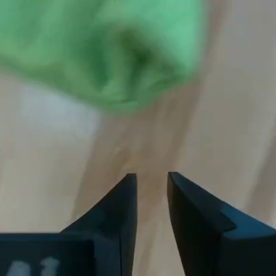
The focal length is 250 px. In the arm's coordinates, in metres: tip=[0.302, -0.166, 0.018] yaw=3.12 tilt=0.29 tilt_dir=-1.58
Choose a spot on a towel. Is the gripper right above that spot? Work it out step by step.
Towel: at (111, 54)
Going straight down, the gripper lands at: (146, 172)
Gap right in the image ≈ -0.018 m
Gap up in the image ≈ 0.062 m
Image right, in the arm's axes = (cos(yaw), sin(yaw)) = (cos(3.12), sin(3.12)) = (-1.000, 0.022)
Image up, in the arm's axes = (-sin(yaw), cos(yaw)) = (-0.022, -1.000)
Move = gap right × image right + gap up × image up = -0.018 × (-1.000, 0.022) + 0.062 × (-0.022, -1.000) = (0.017, -0.062) m
New position = tip + move = (0.302, -0.166) + (0.017, -0.062) = (0.319, -0.228) m
Length of the move = √(0.017² + (-0.062)²) = 0.064 m
Lined up (within 0.02 m)? 0.064 ≥ 0.02, so no
